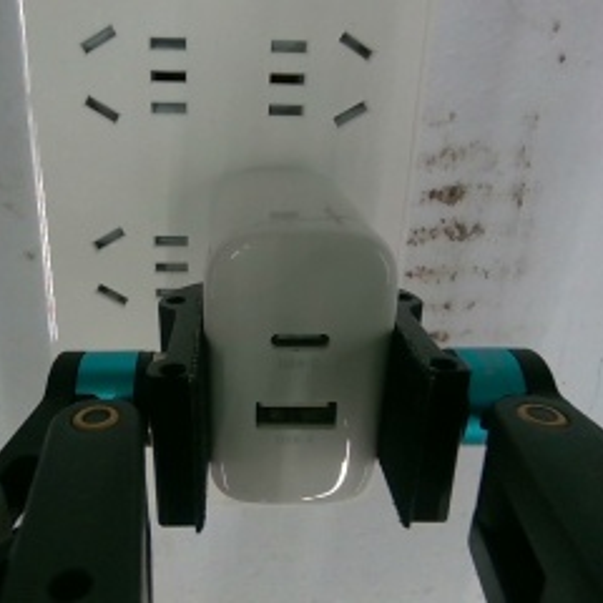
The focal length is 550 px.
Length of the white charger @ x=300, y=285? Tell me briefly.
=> Around 6.9 cm long.
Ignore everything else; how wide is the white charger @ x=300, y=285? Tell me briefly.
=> 3.0 cm wide.
